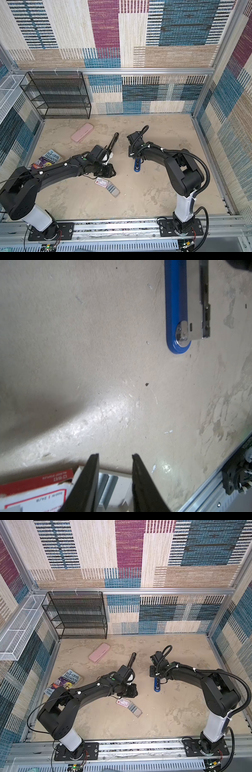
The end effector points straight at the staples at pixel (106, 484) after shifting 1 cm to the left and 7 cm down.
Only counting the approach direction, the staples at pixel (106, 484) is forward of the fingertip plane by 3 cm.
